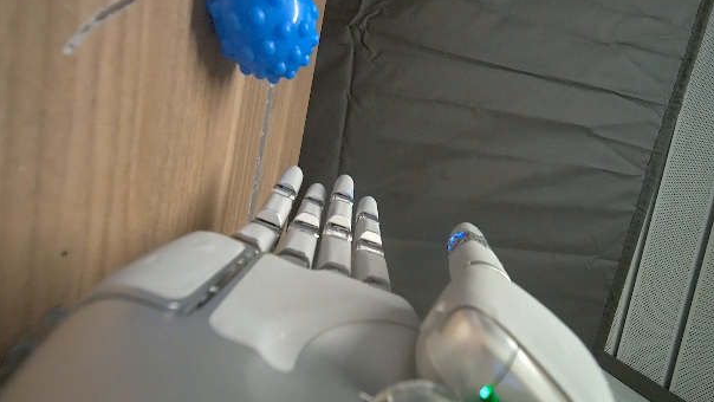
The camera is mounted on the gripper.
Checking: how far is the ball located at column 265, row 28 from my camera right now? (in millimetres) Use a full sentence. The ball located at column 265, row 28 sits 144 millimetres from the camera.
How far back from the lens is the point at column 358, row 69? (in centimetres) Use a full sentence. The camera sees the point at column 358, row 69 at a depth of 54.9 centimetres.
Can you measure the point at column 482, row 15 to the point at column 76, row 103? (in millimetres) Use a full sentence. The point at column 482, row 15 and the point at column 76, row 103 sit about 675 millimetres from each other.
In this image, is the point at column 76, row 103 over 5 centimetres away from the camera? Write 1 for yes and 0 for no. 1
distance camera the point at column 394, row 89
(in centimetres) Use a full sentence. Measured from the camera, the point at column 394, row 89 is 55.9 centimetres away.
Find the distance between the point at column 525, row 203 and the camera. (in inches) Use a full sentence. From the lens, the point at column 525, row 203 is about 24.3 inches away.
